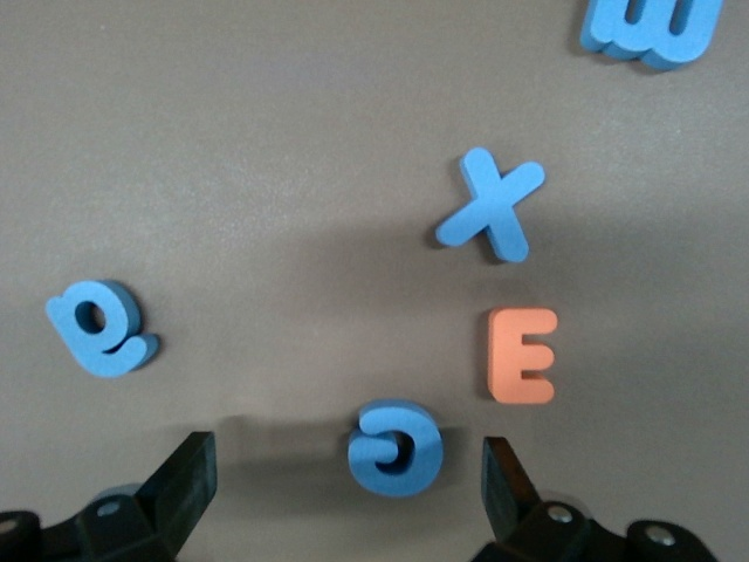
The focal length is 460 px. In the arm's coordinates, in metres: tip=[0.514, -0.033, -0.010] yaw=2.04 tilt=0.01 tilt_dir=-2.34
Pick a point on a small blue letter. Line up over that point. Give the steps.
Small blue letter: pixel (393, 468)
Where the gripper would land: (349, 457)
Error right in the image: about 0.016 m
Error up in the image: about -0.001 m
Image right, in the arm's axes = (cos(yaw), sin(yaw)) = (cos(2.04), sin(2.04)) = (-0.452, 0.892)
Image up, in the arm's axes = (-sin(yaw), cos(yaw)) = (-0.892, -0.452)
Move = error right * image right + error up * image up = 0.016 * (-0.452, 0.892) + (-0.001) * (-0.892, -0.452) = (-0.006, 0.015) m
Target = tip + move = (0.514, -0.033) + (-0.006, 0.015) = (0.508, -0.018) m
Length of the move = sqrt((-0.006)^2 + 0.015^2) = 0.016 m
Lined up before the move (within 0.02 m)? 0.016 < 0.02, so yes
